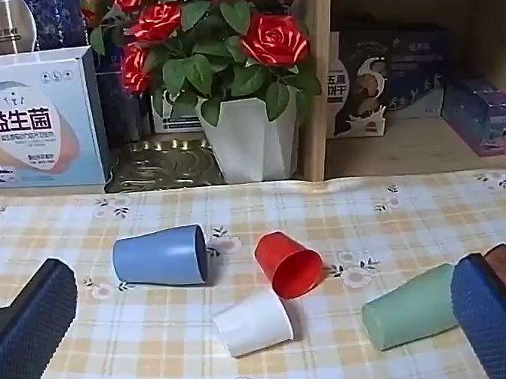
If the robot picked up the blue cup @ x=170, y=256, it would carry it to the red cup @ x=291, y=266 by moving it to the right in the frame.
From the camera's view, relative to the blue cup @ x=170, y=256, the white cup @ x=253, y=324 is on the right.
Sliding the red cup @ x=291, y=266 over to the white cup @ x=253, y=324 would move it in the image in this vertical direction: down.
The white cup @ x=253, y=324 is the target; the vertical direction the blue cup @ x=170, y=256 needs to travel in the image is down.
